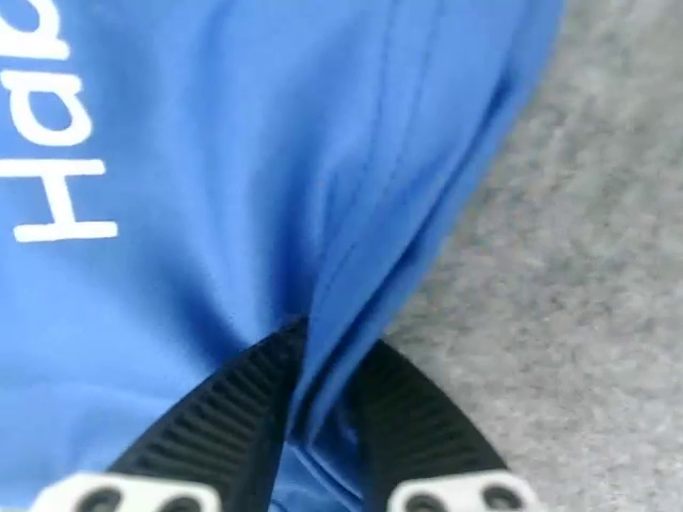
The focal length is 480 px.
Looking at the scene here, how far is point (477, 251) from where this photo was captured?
105 mm

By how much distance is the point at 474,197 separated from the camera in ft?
0.321

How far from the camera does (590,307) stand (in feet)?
0.361

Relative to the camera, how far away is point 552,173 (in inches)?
3.71

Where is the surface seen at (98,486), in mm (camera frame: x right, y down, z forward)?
(-38, 34, 72)

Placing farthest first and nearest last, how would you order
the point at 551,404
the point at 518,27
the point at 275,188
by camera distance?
the point at 551,404 > the point at 275,188 > the point at 518,27

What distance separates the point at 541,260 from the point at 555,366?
3.2cm

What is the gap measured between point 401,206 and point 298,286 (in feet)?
0.108

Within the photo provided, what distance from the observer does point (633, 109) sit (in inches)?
3.42

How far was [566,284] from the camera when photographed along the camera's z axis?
10.7 cm

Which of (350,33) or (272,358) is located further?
(272,358)

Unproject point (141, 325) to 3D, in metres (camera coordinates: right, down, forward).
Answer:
(-0.052, 0.017, 0.119)

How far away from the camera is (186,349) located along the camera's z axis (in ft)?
0.400

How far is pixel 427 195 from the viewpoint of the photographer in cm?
9.3

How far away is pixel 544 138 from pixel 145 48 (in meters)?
0.075

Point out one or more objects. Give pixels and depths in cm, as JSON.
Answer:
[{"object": "blue shirt", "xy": [266, 192], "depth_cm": 9.8}]

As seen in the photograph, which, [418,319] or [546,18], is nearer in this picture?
[546,18]

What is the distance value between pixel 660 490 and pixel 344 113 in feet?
0.468
